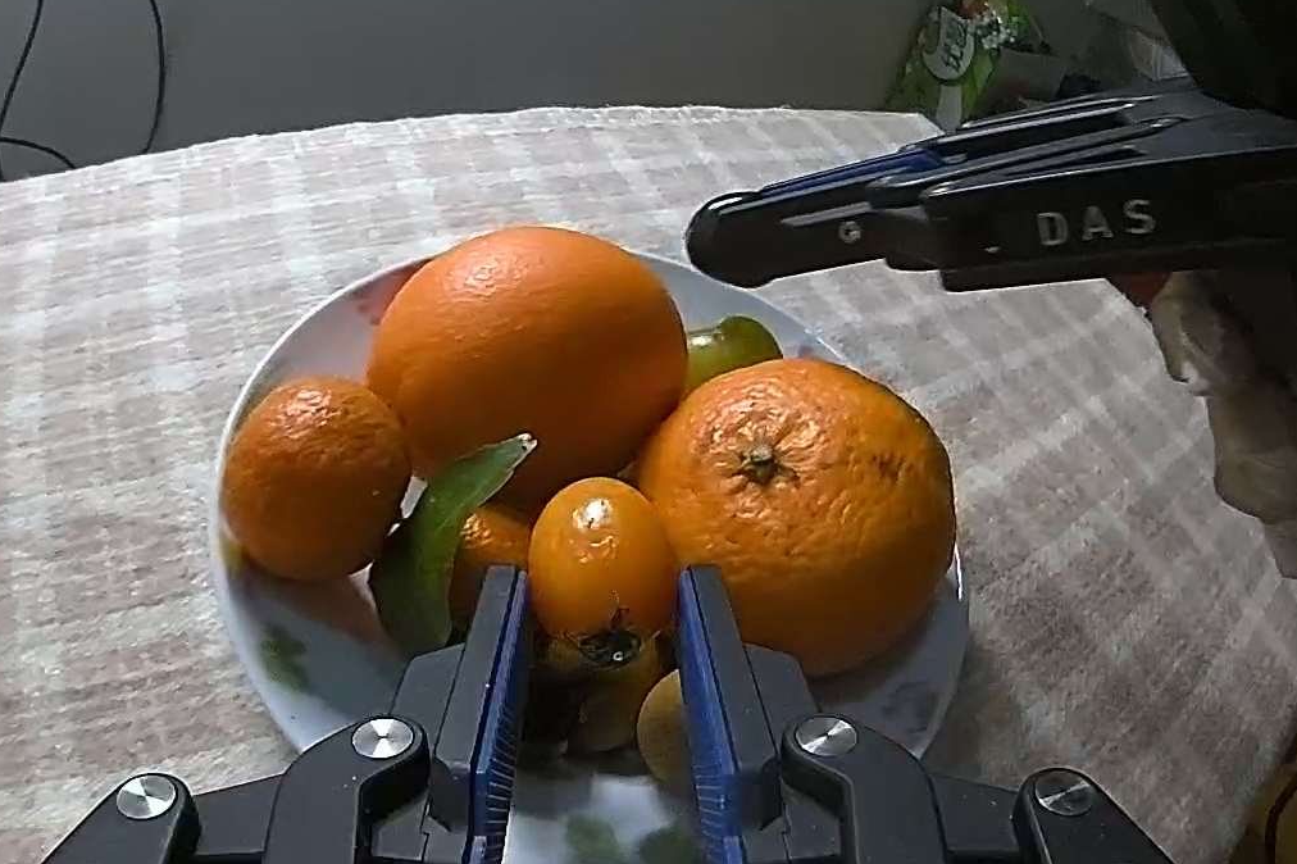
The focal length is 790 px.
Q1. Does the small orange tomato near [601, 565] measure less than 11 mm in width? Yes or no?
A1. no

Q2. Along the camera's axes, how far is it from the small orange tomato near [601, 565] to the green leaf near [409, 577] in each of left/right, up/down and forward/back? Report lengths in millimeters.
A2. 35 mm left, then 8 mm down, then 24 mm forward

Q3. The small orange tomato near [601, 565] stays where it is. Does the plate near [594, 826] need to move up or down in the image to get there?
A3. up

